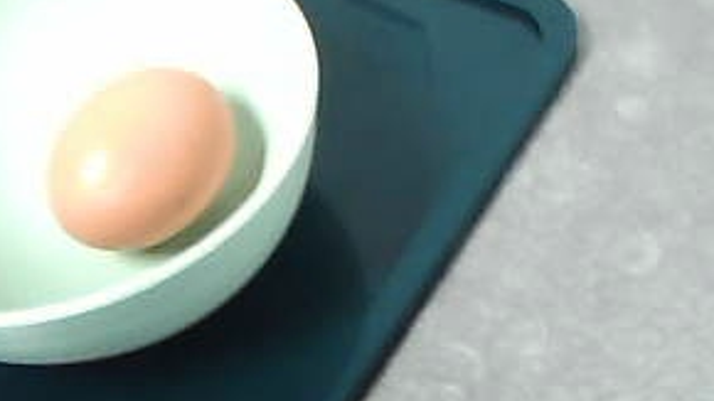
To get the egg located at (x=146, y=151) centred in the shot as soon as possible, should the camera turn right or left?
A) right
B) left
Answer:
B
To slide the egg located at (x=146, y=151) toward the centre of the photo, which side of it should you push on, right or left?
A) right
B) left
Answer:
B
